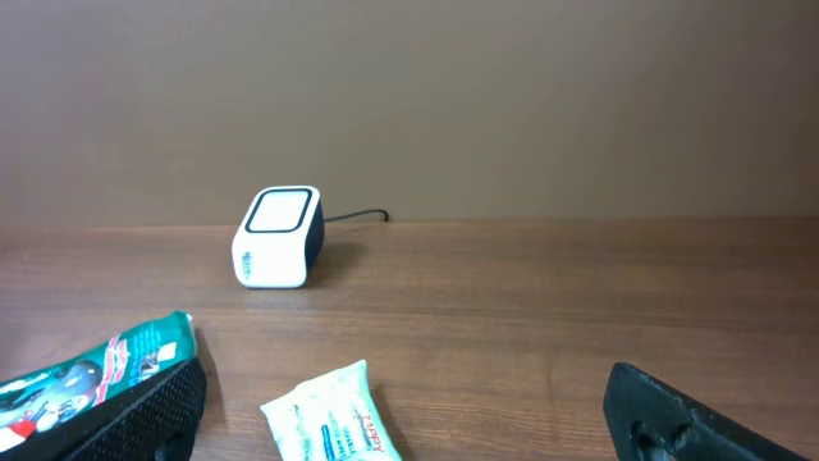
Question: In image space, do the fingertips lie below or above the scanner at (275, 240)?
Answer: Below

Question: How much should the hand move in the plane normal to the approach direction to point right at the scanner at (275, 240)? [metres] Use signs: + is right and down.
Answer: [-0.152, 0.139]

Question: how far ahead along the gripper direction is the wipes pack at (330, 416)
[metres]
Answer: 0.128

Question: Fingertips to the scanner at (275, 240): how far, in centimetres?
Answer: 41.3

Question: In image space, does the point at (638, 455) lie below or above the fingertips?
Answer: Below

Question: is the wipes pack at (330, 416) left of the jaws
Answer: Yes

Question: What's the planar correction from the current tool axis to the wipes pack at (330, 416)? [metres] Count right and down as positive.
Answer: [-0.051, 0.159]

